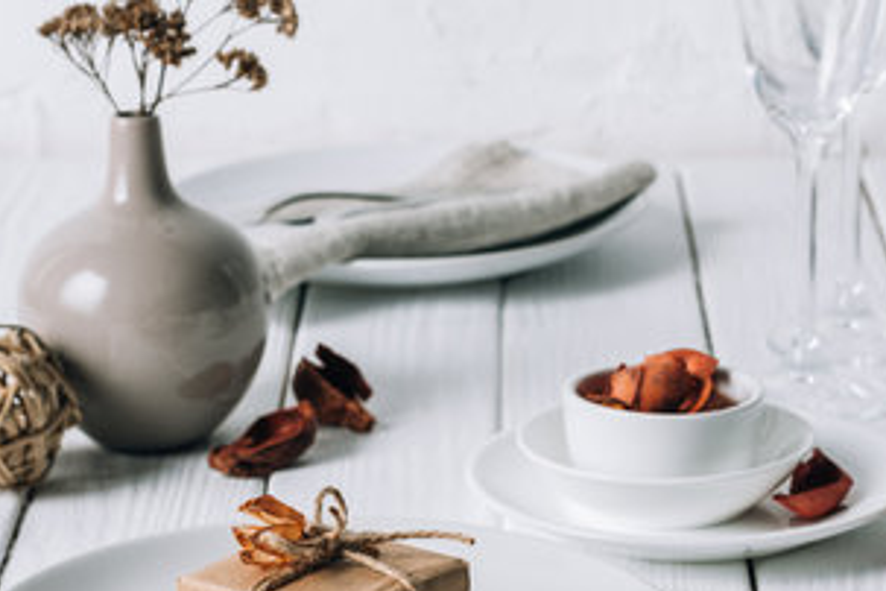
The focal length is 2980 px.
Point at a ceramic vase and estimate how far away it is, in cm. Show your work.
Location: (147, 302)
Opposite edges: (115, 118), (171, 449)
Size in the image = √((171 − 115)² + (449 − 118)²) = 336 px
Physical size ≈ 12.6 cm
Distance from the camera = focal length × physical size / size in the image = 2980 × 12.6 / 336 = 111.8 cm
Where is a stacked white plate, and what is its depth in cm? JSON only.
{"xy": [694, 501], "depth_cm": 103.1}
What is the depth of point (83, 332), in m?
1.111
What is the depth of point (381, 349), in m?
1.272
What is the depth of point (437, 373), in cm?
124.0
